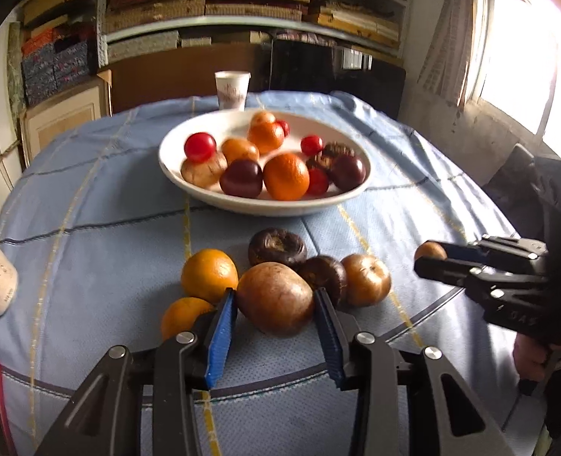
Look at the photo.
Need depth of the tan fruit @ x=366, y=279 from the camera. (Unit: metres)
0.146 m
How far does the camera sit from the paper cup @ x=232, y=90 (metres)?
0.387 m
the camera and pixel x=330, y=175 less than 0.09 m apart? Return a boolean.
false
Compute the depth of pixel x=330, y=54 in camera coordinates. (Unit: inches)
39.5 in
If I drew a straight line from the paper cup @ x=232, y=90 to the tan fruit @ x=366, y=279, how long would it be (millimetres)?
415 mm
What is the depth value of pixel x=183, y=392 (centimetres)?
4.8 cm
